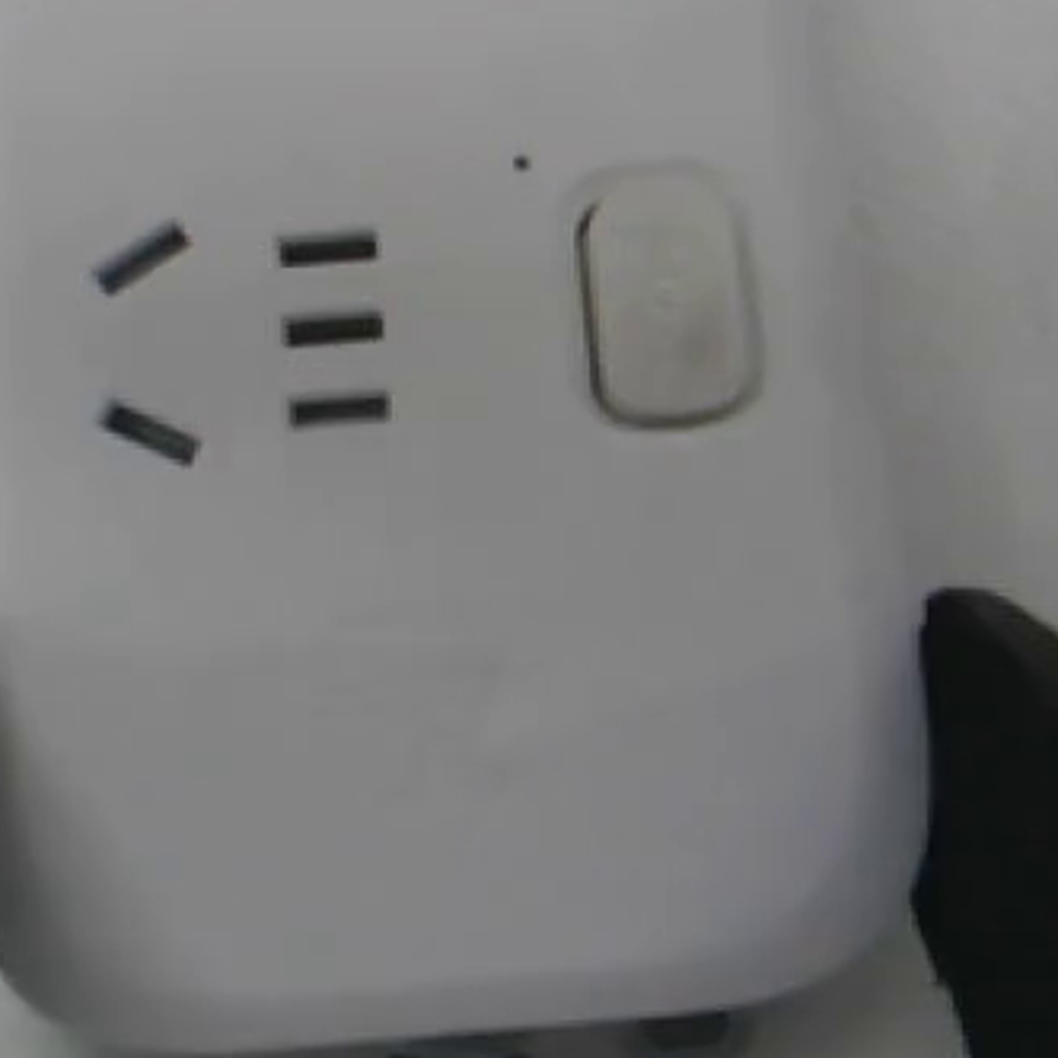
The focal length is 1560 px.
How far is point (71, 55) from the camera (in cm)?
11.4
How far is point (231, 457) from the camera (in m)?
0.108
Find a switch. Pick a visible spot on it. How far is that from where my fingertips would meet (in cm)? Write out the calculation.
Where the fingertips would meet: pixel (452, 768), depth ≈ 12.0 cm
Switch: pixel (661, 243), depth ≈ 11.2 cm
Forward = object depth − fingertip depth = 11.2 − 12.0 = -0.8 cm
Right of the fingertips ≈ 1.5 cm
Down from the fingertips ≈ -3.9 cm
Total distance = √(forward² + right² + down²) = √((-0.8)² + 1.5² + (-3.9)²) = 4.3 cm
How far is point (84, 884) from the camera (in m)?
0.105
